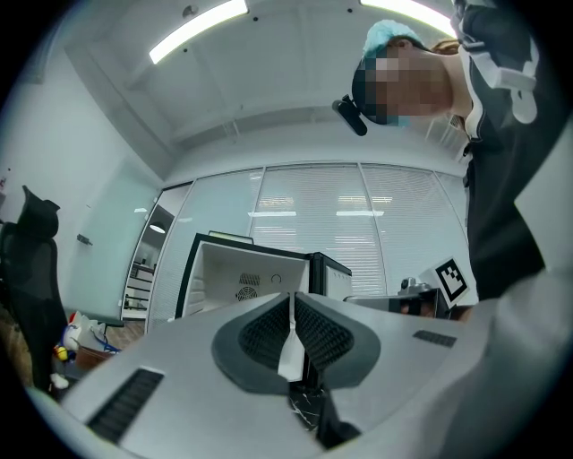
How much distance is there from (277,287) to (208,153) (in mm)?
2575

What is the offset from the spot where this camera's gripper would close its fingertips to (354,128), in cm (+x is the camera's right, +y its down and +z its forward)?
(12.5, -26.0, 11.6)

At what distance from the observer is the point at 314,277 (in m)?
0.439

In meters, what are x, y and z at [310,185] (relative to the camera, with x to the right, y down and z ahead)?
(0.210, -0.440, 1.328)

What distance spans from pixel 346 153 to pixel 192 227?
200.5 centimetres

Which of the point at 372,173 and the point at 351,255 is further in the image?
the point at 372,173

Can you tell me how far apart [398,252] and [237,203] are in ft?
5.069

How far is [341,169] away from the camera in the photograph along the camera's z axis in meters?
1.368

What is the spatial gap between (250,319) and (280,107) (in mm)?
2492

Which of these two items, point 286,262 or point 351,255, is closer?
point 286,262

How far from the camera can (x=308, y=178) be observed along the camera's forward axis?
1374mm

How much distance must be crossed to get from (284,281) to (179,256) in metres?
1.254

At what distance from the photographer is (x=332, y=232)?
3.463ft

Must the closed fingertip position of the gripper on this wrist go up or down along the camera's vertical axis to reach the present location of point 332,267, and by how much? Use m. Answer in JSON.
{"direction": "down", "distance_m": 0.102}

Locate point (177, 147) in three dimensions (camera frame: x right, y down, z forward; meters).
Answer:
(-2.362, -1.712, 2.113)

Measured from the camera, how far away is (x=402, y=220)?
99.1cm

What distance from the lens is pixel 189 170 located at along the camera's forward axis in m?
1.892

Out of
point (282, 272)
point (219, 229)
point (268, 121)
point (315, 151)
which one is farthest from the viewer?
point (268, 121)

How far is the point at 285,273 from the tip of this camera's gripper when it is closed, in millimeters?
560

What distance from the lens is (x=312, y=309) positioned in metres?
0.085

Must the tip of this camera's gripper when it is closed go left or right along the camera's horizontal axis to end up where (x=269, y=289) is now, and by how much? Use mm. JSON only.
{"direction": "left", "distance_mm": 99}

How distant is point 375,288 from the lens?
0.806 meters

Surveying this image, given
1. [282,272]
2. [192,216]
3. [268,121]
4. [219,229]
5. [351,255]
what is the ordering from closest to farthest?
[282,272] → [351,255] → [219,229] → [192,216] → [268,121]

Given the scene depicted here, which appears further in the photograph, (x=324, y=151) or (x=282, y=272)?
(x=324, y=151)

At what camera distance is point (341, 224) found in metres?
1.074

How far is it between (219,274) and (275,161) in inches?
57.26

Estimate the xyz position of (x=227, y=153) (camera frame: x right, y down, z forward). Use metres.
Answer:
(-0.979, -1.186, 1.878)
